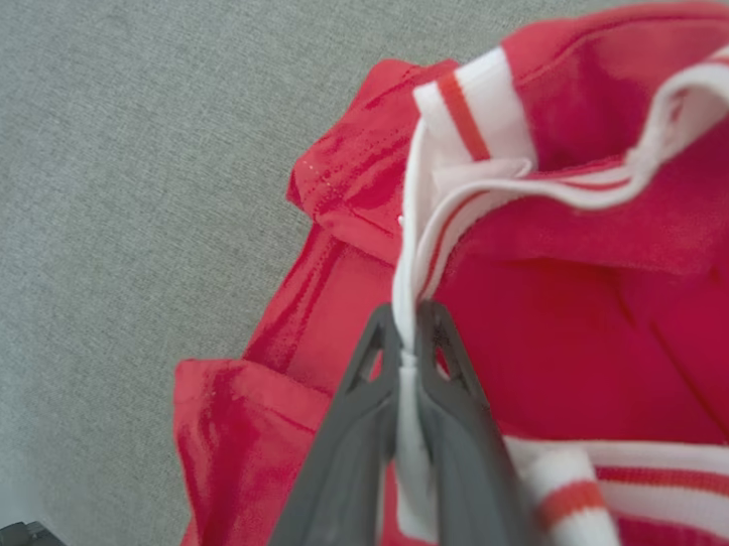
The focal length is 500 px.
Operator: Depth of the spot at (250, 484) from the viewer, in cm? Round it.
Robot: The spot at (250, 484) sits about 17 cm away.
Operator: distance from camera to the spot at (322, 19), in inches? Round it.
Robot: About 9 in from the camera.
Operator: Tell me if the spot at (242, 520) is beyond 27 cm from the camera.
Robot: No.
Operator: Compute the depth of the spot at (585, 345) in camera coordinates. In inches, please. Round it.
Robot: The camera is 7 in from the spot at (585, 345).
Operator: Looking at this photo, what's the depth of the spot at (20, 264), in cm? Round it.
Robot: Maybe 25 cm.
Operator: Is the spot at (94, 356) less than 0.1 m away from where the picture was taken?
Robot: No.
